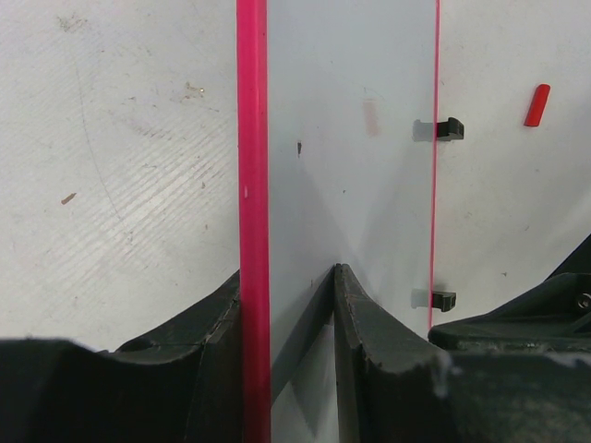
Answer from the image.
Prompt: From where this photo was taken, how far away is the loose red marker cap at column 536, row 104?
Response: 370 mm

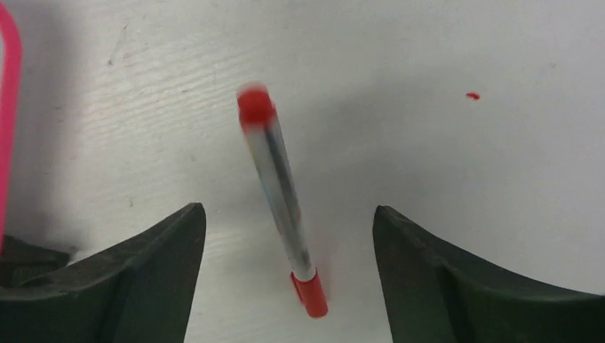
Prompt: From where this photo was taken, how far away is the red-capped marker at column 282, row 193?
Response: 192 mm

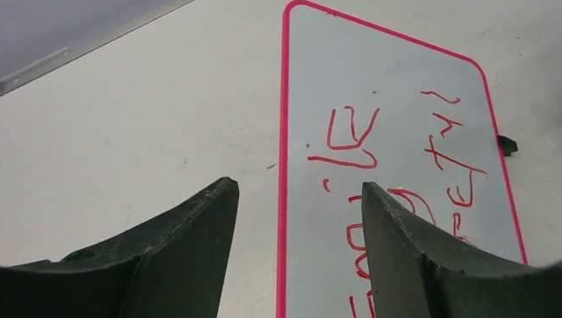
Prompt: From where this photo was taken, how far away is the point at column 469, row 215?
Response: 359 mm

